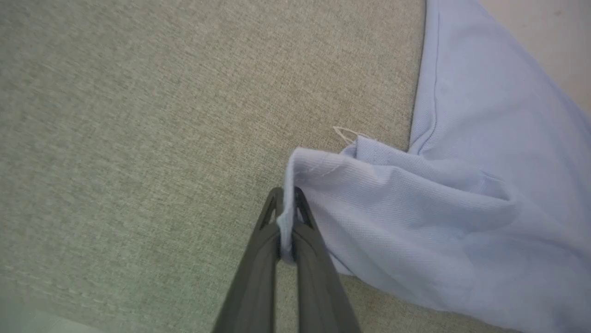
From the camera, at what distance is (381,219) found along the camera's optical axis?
12.9 cm

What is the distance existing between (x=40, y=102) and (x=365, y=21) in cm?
20.2

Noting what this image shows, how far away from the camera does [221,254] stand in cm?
11.6

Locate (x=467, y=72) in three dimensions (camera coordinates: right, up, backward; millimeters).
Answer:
(145, 73, -185)

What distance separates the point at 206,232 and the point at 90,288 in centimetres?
5.8

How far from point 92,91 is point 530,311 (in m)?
0.319

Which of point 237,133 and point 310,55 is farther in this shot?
point 310,55

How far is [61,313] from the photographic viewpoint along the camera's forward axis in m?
0.098

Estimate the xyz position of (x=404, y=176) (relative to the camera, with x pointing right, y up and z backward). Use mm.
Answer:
(61, -9, -127)

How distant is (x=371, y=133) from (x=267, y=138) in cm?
6.9

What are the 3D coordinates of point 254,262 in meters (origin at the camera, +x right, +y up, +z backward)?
(-0.011, -0.029, -0.064)

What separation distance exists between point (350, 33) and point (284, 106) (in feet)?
0.258

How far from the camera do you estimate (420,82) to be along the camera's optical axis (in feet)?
0.549

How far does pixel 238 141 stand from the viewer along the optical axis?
123 millimetres

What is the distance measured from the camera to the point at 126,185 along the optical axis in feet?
0.352

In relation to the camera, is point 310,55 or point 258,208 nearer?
point 258,208

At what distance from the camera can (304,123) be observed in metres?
0.135

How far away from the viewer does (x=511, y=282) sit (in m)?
0.160

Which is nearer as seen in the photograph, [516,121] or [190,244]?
[190,244]

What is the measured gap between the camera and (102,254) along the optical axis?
0.103m

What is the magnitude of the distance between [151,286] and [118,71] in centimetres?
10.7
